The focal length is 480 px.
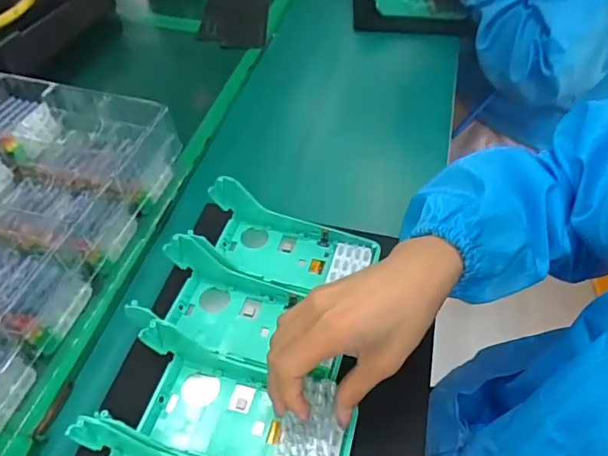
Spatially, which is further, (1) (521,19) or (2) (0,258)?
(1) (521,19)

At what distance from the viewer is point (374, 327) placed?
306 millimetres

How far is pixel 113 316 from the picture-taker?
1.432 ft

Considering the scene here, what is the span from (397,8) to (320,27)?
0.426 ft

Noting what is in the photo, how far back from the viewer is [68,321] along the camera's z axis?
414mm

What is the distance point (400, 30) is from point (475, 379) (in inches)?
22.23

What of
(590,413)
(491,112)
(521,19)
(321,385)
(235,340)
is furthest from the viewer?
(491,112)

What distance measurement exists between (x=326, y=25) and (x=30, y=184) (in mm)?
544

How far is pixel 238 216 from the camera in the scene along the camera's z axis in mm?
491

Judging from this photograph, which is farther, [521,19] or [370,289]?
[521,19]

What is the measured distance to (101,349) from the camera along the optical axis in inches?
16.53

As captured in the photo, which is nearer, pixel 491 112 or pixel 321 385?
pixel 321 385

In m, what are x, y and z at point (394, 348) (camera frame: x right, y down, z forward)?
(0.060, 0.080, 0.319)

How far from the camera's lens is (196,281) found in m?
0.44

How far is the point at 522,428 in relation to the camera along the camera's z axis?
34.0cm

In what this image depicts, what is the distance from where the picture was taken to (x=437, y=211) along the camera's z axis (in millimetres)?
371

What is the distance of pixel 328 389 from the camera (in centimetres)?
35.4

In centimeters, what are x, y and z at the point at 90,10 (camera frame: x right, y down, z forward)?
(-33.2, -33.8, 76.8)

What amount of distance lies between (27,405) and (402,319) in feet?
0.93

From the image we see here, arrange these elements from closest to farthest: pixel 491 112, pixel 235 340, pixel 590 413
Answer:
pixel 590 413 → pixel 235 340 → pixel 491 112

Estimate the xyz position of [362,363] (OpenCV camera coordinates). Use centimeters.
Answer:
(3.9, 9.0, 32.2)

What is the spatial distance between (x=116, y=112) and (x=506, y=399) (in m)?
0.47

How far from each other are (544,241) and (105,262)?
1.241 feet
